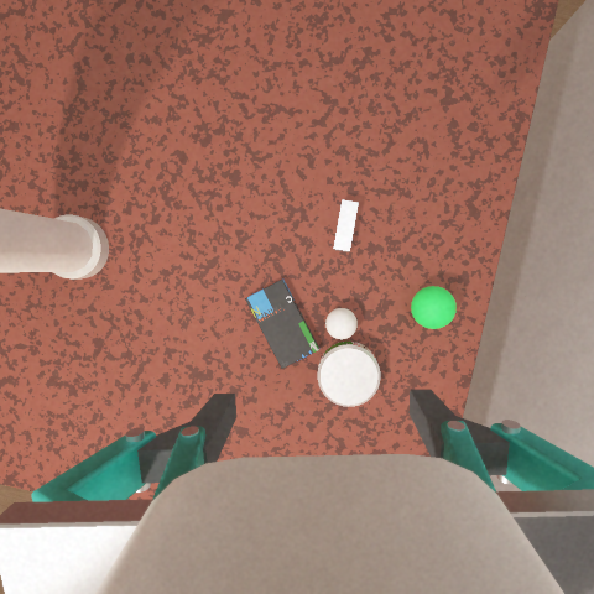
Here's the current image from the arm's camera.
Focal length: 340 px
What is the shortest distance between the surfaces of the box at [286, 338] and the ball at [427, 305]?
Approximately 0.136 m
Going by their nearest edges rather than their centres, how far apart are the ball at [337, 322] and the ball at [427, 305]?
Approximately 0.074 m
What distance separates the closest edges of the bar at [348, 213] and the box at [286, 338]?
Approximately 0.082 m
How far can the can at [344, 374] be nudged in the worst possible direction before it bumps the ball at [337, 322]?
Approximately 0.006 m
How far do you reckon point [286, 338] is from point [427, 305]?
Approximately 0.194 m
